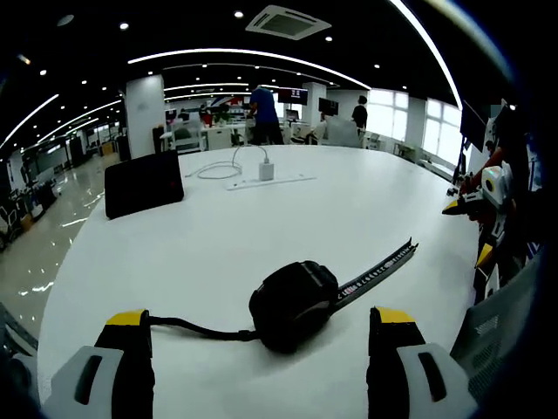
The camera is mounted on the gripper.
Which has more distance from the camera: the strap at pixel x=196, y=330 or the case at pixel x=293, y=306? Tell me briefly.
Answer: The strap is farther.
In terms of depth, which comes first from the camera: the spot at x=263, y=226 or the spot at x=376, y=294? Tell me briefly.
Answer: It's the spot at x=376, y=294.
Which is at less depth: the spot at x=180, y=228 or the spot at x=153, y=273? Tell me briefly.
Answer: Should be the spot at x=153, y=273.
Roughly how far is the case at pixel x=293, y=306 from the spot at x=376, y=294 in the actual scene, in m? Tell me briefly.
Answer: roughly 0.159 m
